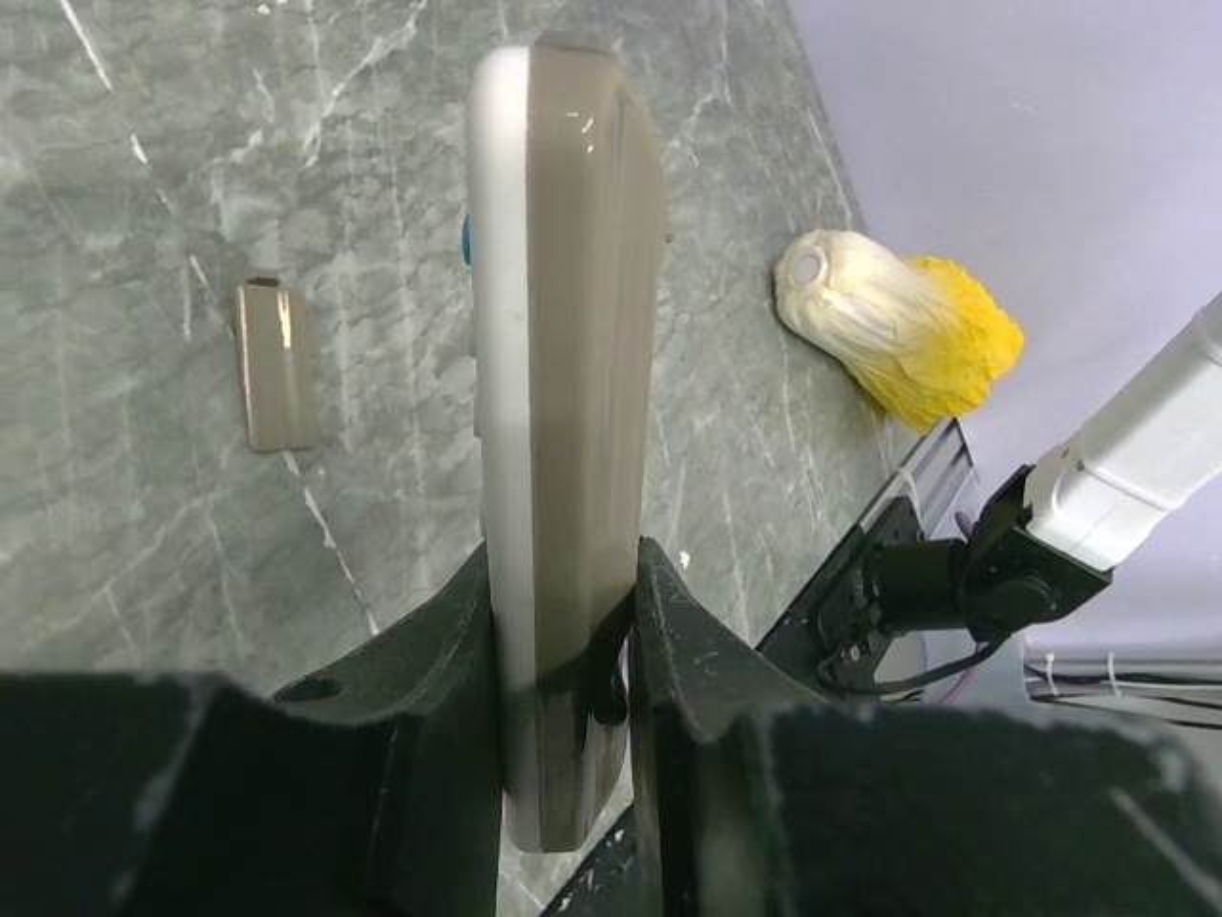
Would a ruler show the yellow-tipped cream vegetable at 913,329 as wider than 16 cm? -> no
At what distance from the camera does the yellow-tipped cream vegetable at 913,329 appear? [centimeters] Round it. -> about 52 cm
